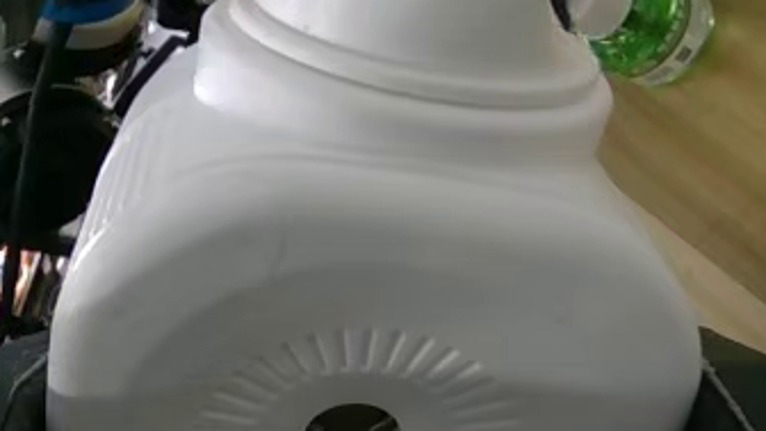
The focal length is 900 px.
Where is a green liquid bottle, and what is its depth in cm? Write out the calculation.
Pixel: (648, 21)
Opposite edges: (575, 22), (712, 27)
Span in the image = √((712 - 575)² + (27 - 22)²) = 137 px
Physical span ≈ 5.8 cm
Depth = focal length × physical span / span in the image = 900 × 5.8 / 137 = 38.1 cm
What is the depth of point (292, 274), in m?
0.07
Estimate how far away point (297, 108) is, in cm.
7.1
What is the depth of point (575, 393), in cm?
7.5
